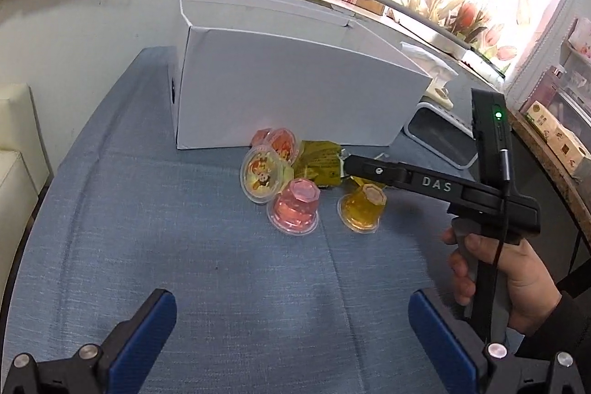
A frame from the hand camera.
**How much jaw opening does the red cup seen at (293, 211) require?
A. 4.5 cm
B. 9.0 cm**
A.

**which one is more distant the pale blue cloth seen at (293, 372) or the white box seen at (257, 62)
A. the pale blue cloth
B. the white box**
B.

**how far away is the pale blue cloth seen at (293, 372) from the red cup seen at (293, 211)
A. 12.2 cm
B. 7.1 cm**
A.

